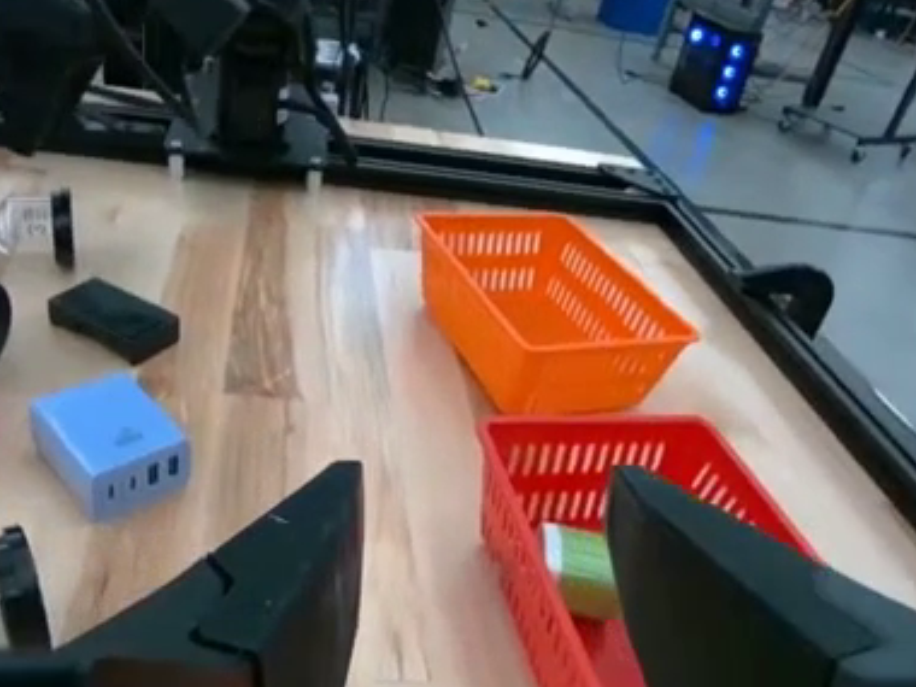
Side to side, the width of the blue block is about 51 mm.
Of the blue block and the orange basket, the lower depth value goes to the blue block.
